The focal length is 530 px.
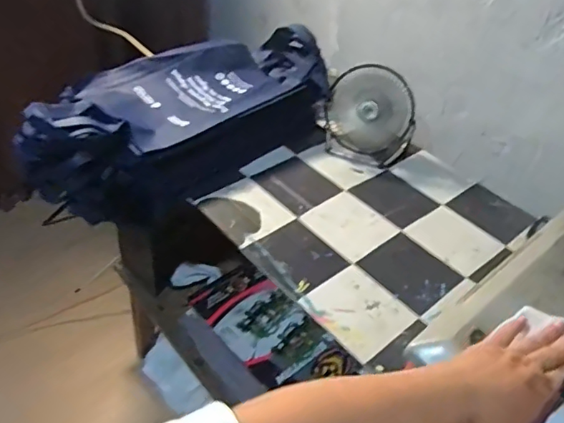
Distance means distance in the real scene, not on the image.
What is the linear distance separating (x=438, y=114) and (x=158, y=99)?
636 millimetres

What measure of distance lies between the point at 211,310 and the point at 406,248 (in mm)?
538

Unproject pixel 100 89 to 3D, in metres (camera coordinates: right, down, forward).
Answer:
(-0.371, -0.251, 1.080)

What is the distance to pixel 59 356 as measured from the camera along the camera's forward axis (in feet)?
5.347

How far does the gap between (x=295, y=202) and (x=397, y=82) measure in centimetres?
34.2

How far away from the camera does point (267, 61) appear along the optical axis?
126.9 centimetres

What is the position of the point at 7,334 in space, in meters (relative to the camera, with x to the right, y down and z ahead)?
(-0.829, 0.371, 1.627)

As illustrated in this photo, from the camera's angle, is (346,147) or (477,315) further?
(346,147)

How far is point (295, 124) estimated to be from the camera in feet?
3.765

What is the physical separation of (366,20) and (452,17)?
25.1 centimetres

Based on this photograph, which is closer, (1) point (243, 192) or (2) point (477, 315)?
(2) point (477, 315)

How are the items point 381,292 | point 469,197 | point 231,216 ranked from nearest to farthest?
point 381,292 < point 231,216 < point 469,197

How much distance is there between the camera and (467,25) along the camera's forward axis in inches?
41.87

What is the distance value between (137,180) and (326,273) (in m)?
0.391

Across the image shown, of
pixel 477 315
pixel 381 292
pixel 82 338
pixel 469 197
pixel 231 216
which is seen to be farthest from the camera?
pixel 82 338

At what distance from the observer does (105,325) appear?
1.660 metres

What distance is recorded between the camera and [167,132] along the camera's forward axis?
0.988 meters

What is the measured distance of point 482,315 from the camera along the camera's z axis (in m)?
0.555

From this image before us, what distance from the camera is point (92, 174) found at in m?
0.972

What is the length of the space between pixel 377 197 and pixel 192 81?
495 mm

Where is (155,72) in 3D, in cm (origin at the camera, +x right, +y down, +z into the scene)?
(-27.8, -30.6, 115.9)

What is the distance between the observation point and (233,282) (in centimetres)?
130.7

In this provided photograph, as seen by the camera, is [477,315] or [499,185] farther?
[499,185]
